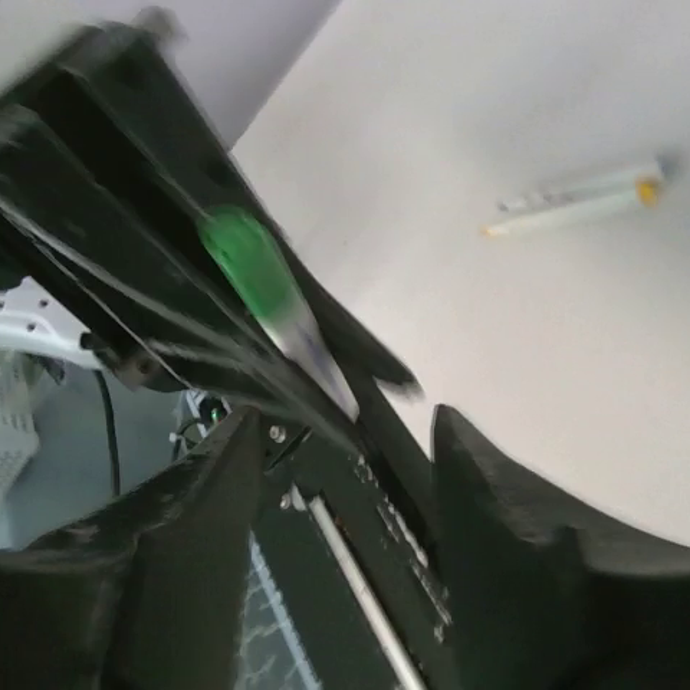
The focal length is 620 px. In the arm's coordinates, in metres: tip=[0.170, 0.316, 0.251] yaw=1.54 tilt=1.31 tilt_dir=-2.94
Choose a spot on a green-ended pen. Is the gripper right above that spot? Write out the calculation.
Green-ended pen: at (235, 237)
Spot straight below the gripper: (649, 492)
Error right in the picture ~ -0.002 m
Error up in the picture ~ 0.035 m
Picture right, in the arm's axes = (cos(yaw), sin(yaw)) = (cos(1.54), sin(1.54)) = (0.031, 1.000)
Picture up, in the arm's axes = (-sin(yaw), cos(yaw)) = (-1.000, 0.031)
Move = error right * picture right + error up * picture up = -0.002 * (0.031, 1.000) + 0.035 * (-1.000, 0.031) = (-0.035, -0.001) m
Target = tip + move = (0.170, 0.316) + (-0.035, -0.001) = (0.135, 0.315) m
Distance to move = sqrt((-0.035)**2 + (-0.001)**2) = 0.035 m
Lined up (within 0.02 m)? 0.035 >= 0.02, so no
